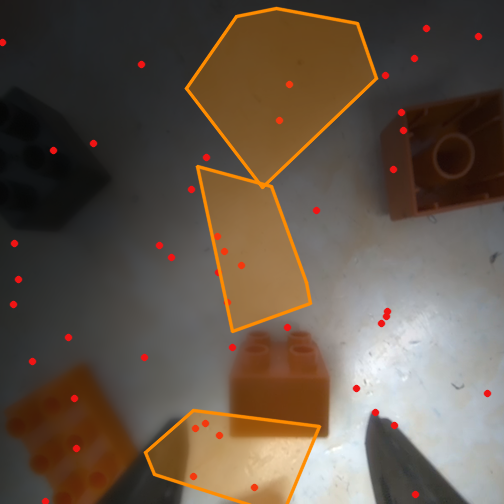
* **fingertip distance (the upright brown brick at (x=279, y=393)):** 2.2 centimeters
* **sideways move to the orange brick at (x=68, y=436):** left 7.5 centimeters
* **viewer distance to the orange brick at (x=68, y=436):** 10.4 centimeters
